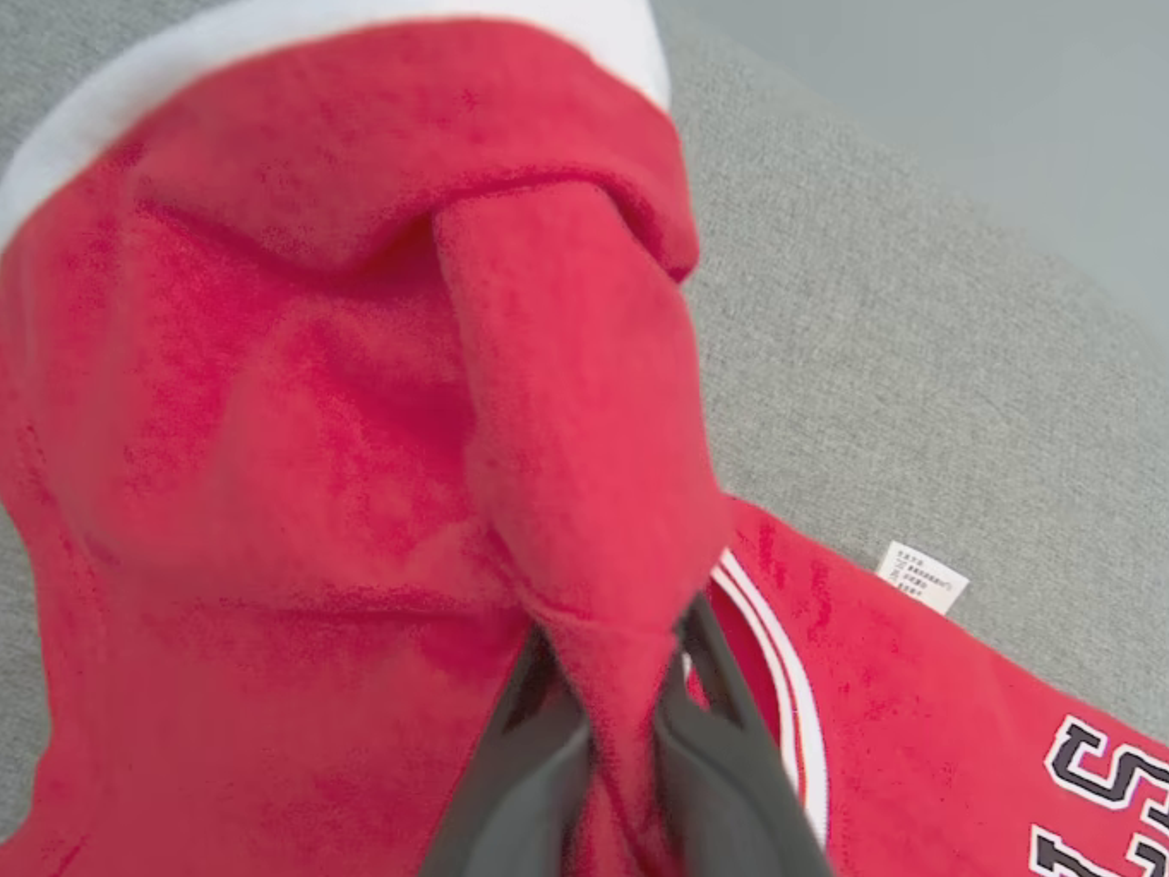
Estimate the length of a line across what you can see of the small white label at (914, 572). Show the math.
True span ≈ 2.5 cm
Edges: (885, 555), (957, 597)
Apparent span = √((957 - 885)² + (597 - 555)²) = 83 px
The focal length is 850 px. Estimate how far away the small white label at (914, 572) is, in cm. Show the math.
Distance = focal length × true span / apparent span = 850 × 2.5 / 83 = 25.6 cm
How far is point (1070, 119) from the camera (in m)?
0.593
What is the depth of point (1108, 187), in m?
0.633
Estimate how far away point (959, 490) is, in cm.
28.8
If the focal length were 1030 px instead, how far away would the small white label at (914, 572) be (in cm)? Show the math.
Distance = focal length × true span / apparent span = 1030 × 2.5 / 83 = 31.0 cm
